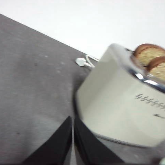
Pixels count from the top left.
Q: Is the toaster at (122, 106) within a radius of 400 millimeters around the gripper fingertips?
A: yes
